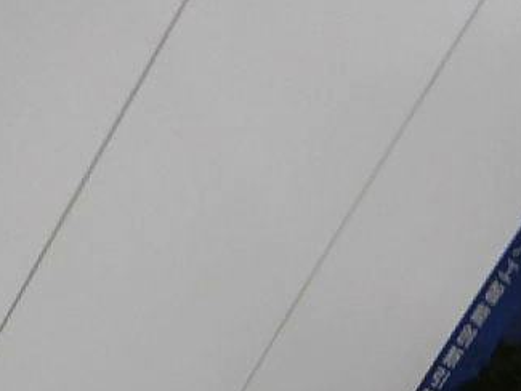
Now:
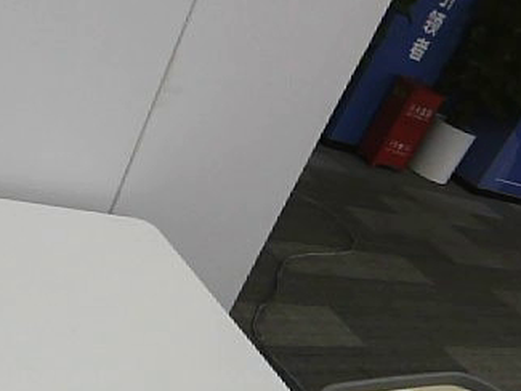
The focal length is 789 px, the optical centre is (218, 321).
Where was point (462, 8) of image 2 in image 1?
[452, 389]
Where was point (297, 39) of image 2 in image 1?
out of view
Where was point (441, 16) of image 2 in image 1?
out of view
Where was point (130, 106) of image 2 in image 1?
out of view
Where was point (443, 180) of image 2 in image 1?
out of view
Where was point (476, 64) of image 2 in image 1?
out of view
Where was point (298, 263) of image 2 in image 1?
out of view
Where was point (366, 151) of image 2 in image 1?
out of view
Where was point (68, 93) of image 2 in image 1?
out of view
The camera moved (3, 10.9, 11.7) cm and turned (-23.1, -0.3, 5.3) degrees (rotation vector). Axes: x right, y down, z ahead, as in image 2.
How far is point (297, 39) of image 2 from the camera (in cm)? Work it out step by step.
In image 1: out of view, so can't triangulate
Depth by eye ~ 123.1 cm
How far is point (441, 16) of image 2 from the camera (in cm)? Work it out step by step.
In image 1: out of view, so can't triangulate
Depth by eye ~ 481.5 cm
